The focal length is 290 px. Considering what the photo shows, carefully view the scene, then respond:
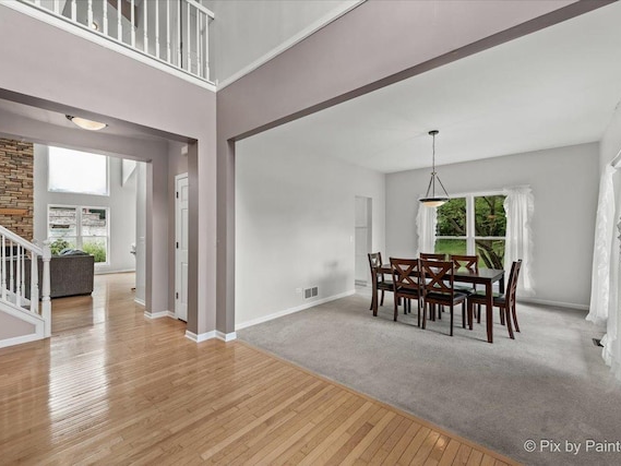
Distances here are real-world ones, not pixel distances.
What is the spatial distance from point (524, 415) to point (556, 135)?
13.6ft

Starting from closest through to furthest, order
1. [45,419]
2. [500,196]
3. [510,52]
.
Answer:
1. [45,419]
2. [510,52]
3. [500,196]

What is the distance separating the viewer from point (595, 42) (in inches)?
88.2

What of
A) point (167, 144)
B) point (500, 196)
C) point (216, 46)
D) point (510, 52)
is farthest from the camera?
point (500, 196)

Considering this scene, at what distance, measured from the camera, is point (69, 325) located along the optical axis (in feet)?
12.4

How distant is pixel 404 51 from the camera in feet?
6.42

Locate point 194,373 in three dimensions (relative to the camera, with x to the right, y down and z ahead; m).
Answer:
(-1.03, 1.25, 2.57)

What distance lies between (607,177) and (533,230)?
1.68m

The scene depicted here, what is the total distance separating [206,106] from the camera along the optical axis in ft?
11.1

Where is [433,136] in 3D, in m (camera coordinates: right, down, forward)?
(1.81, -1.41, 4.37)

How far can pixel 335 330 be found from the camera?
3.76m

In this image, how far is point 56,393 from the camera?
2.21 m

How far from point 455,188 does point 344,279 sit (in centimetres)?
302

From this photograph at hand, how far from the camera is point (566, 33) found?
7.03 feet

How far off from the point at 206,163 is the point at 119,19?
1.51 meters

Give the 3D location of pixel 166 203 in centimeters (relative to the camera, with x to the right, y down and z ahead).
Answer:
(-220, -45, 437)

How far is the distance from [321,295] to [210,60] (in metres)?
3.97

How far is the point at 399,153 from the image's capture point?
526cm

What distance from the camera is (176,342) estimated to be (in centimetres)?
329

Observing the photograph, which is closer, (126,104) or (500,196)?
(126,104)

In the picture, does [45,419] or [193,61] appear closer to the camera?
[45,419]

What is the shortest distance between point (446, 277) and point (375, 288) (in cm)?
107
